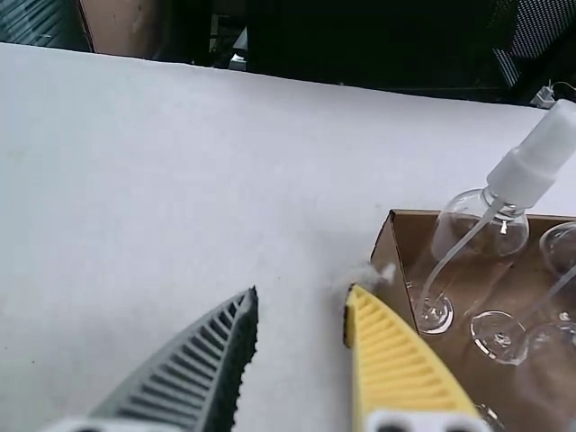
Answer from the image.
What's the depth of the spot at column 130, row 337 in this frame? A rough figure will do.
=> Approx. 23 cm.
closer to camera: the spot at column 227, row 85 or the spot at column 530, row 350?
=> The spot at column 530, row 350.
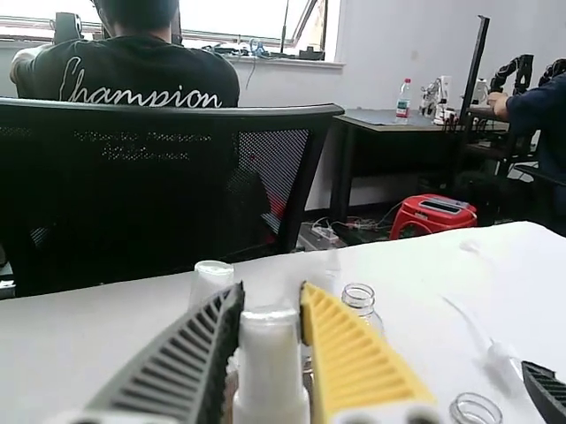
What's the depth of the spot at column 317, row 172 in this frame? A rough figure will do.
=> Approx. 211 cm.
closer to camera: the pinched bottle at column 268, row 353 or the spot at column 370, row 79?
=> The pinched bottle at column 268, row 353.
